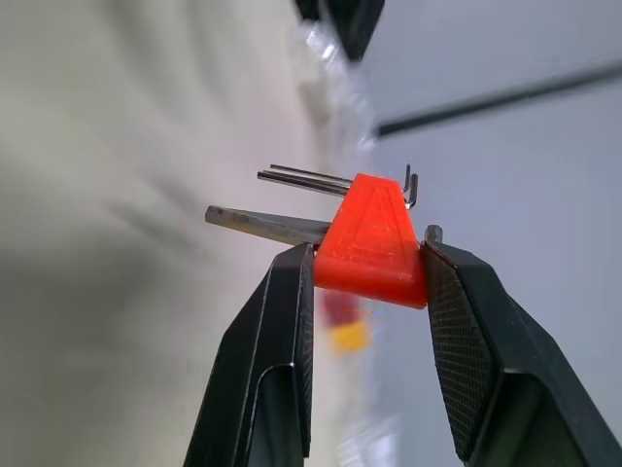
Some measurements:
Operator: Camera-to-point at (336, 263) range, in meters? Just the number.
Robot: 0.092
Operator: Camera-to-point at (304, 447) range, in meters? Just the number.
Robot: 0.071
Operator: Camera-to-point at (263, 309) range, in meters? Just the number.
Robot: 0.070
Operator: Camera-to-point at (367, 279) range, in meters? Just the number.
Robot: 0.090
Operator: Camera-to-point at (440, 346) range, in meters? Just the number.
Robot: 0.080
Operator: Camera-to-point at (457, 413) range, in meters? Just the number.
Robot: 0.070
Operator: What's the length of the vector from the point at (457, 413) to the point at (440, 346), in meters? Just the number.
Robot: 0.013
